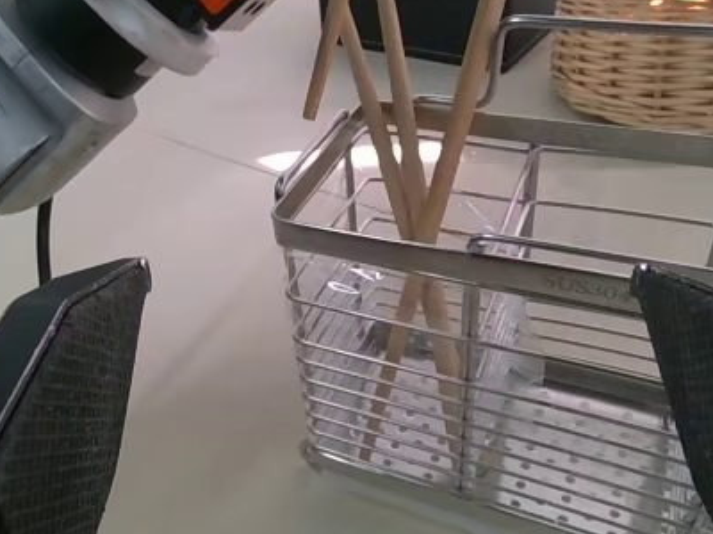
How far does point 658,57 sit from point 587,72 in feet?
0.184

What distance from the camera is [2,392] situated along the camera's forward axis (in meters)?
0.059

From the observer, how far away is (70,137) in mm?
192

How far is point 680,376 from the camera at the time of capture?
0.095 metres

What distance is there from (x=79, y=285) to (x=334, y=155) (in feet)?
0.531

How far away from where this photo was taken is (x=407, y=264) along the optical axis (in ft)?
0.651

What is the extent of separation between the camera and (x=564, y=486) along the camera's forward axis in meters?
0.276

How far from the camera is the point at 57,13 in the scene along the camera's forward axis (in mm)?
181

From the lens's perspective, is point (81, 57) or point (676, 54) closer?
point (81, 57)

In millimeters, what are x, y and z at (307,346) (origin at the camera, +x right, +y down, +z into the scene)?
(-18, 28, 256)

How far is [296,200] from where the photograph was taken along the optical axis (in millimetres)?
212

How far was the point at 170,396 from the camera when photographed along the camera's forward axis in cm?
33.8

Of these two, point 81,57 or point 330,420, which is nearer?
point 81,57

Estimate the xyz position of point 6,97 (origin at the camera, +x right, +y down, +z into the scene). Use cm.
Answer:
(-9.7, -4.7, 18.4)

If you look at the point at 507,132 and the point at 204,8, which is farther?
the point at 507,132

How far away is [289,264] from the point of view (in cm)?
22.6

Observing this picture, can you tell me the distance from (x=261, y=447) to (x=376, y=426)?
0.055 metres

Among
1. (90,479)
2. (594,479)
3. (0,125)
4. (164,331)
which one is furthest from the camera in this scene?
(164,331)

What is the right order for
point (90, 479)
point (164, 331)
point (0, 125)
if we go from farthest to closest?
1. point (164, 331)
2. point (0, 125)
3. point (90, 479)

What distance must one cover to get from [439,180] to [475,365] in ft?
0.210

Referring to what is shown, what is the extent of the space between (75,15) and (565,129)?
0.161 metres

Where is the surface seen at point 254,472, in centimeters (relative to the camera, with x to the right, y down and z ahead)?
(-4.4, 8.8, 30.4)

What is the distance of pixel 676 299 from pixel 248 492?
0.236 metres
